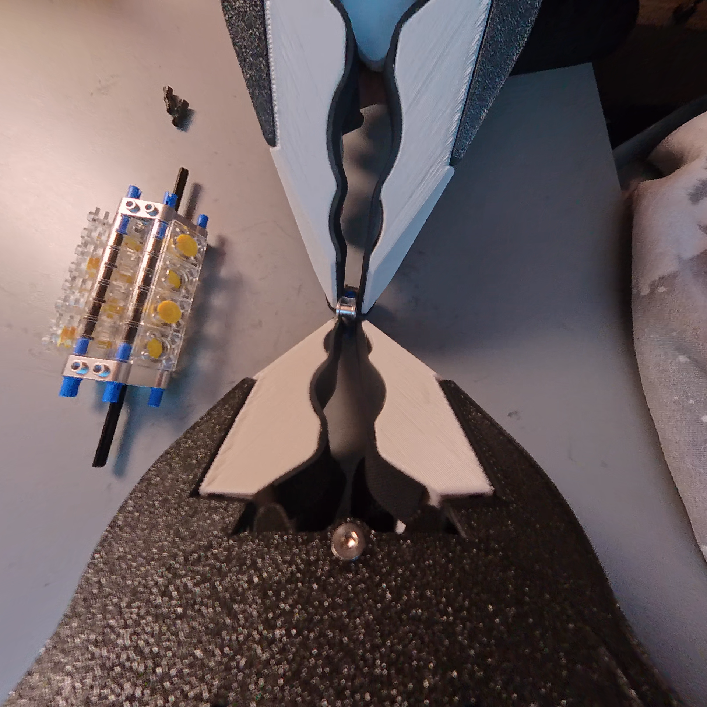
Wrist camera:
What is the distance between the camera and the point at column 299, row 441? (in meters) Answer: Close to 0.075 m.
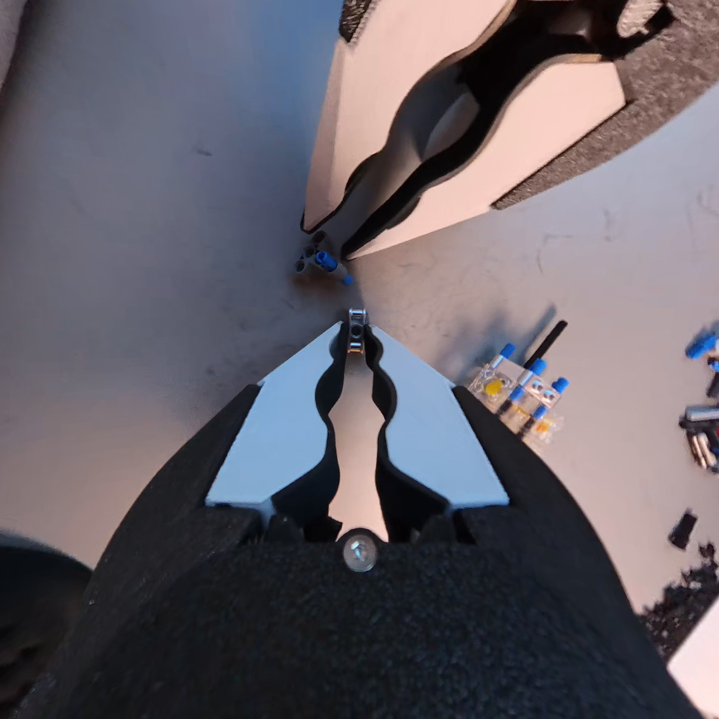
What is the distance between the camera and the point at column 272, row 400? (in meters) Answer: Close to 0.090 m.
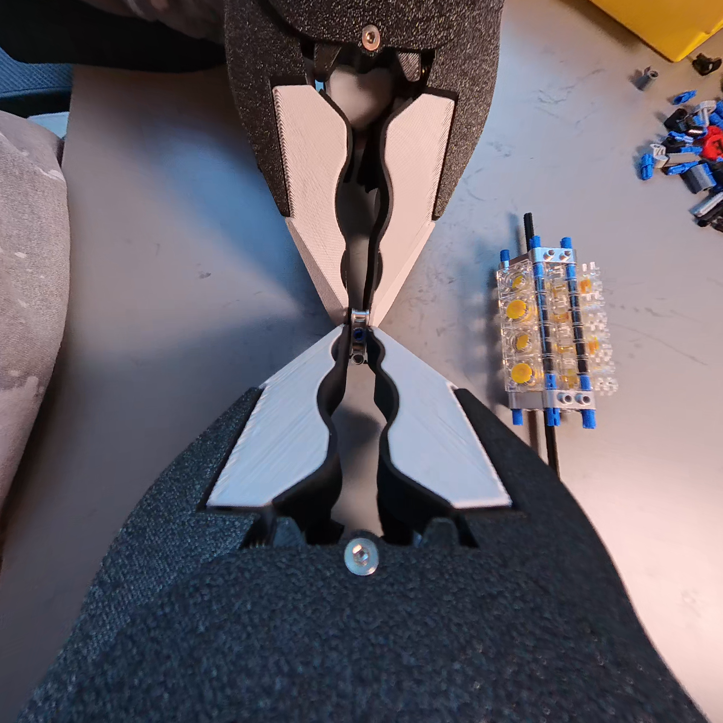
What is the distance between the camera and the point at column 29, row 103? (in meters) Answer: Close to 0.255 m.
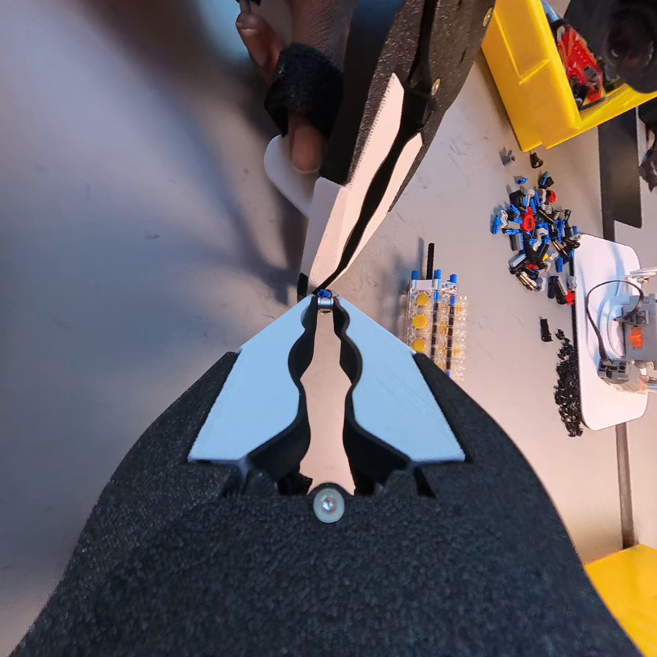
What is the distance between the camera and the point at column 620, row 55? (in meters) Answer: Close to 0.098 m.
